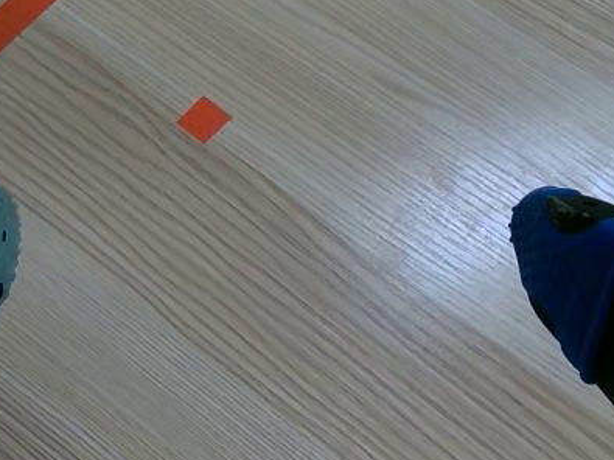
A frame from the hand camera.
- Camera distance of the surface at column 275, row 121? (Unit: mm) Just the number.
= 306
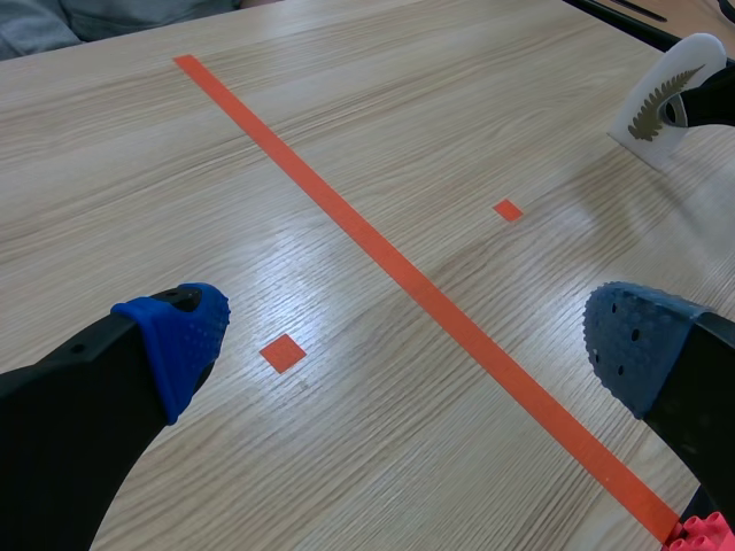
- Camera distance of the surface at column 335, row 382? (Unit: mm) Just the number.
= 260
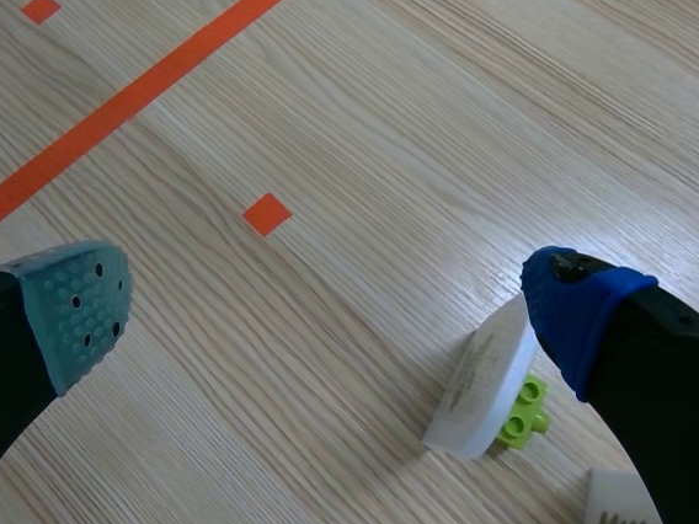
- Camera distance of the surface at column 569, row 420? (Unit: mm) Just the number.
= 227
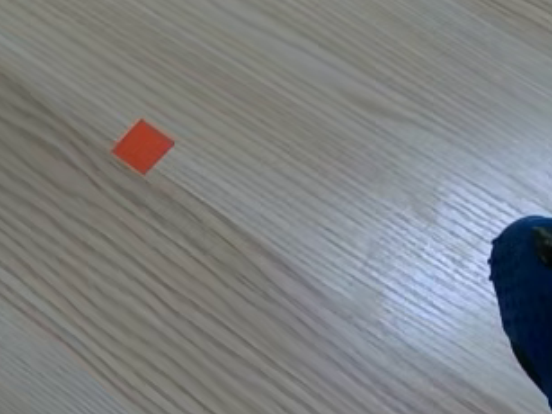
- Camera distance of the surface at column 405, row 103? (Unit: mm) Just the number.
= 321
